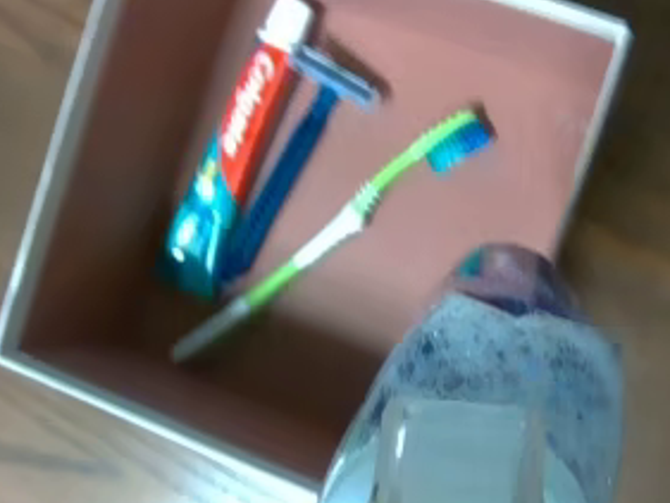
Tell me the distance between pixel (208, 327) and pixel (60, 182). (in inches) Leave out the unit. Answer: 4.0
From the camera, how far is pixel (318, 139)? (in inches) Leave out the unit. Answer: 14.8
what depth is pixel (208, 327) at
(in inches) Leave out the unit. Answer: 15.0
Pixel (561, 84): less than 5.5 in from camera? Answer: No.
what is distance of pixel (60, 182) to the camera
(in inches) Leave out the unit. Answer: 12.3
